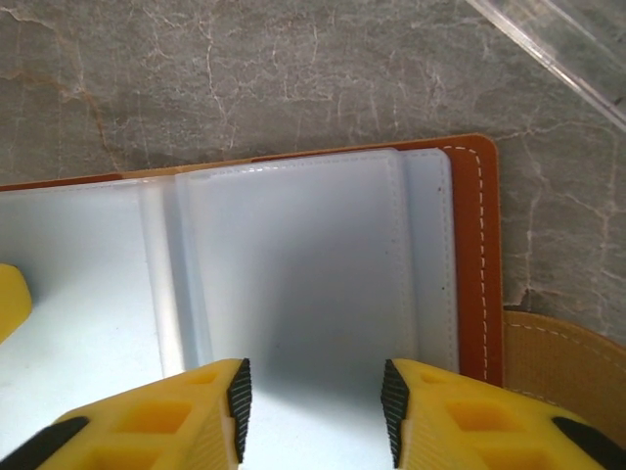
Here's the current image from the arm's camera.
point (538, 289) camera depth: 0.09 metres
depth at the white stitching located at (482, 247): 0.08 metres
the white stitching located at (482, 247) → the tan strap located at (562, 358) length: 0.03 metres
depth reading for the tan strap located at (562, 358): 0.08 metres
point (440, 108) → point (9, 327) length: 0.13 metres
